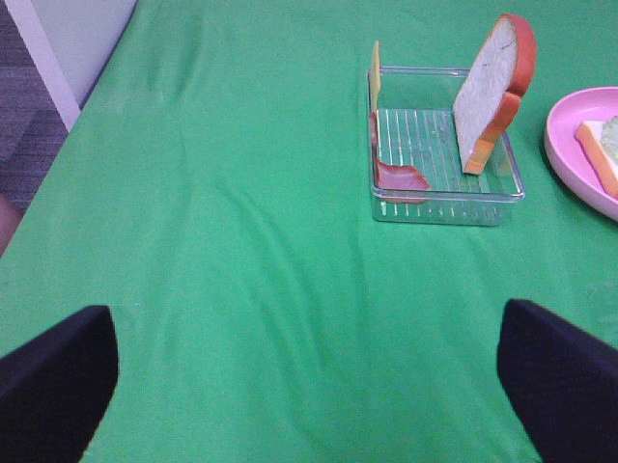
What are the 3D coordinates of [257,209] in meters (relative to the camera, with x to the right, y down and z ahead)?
(-0.049, 0.000, 0.466)

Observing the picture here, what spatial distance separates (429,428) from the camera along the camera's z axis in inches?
13.38

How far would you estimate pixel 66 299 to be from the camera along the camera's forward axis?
0.401m

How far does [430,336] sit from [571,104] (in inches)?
13.15

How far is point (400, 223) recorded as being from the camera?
459 millimetres

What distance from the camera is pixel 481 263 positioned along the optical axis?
0.430 m

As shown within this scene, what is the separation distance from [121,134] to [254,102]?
15.6cm

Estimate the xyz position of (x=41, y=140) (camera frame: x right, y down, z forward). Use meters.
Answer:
(-0.802, -0.211, 1.450)

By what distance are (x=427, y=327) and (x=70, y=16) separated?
1.619 feet

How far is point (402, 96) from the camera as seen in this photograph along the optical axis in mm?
582

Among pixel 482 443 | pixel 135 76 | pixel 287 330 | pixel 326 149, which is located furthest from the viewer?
pixel 135 76

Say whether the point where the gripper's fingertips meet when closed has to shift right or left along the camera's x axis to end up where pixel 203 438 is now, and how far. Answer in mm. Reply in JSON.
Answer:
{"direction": "left", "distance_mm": 72}

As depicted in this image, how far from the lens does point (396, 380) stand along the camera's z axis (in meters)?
0.361

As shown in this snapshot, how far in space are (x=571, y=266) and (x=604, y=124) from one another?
18.4cm

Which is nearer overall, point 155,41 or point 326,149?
point 326,149

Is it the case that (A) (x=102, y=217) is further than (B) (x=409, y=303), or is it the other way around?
(A) (x=102, y=217)

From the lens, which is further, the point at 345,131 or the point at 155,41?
the point at 155,41

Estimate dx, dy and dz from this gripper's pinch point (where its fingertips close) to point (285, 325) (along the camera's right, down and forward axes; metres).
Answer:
(-0.018, 0.062, 0.267)

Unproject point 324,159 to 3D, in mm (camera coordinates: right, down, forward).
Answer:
(19, -55, 513)

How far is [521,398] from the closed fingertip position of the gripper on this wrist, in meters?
0.052

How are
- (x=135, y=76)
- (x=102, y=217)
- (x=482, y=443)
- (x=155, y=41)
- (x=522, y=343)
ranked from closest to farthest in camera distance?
(x=522, y=343) → (x=482, y=443) → (x=102, y=217) → (x=135, y=76) → (x=155, y=41)

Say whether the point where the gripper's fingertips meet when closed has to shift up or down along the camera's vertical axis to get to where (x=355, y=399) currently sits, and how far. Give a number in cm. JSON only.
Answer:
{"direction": "down", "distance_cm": 10.7}

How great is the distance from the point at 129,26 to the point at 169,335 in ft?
1.603

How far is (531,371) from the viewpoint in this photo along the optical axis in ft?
0.350

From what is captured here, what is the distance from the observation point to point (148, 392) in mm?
353

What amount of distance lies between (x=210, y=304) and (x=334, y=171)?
0.632ft

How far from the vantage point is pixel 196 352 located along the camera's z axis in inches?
14.66
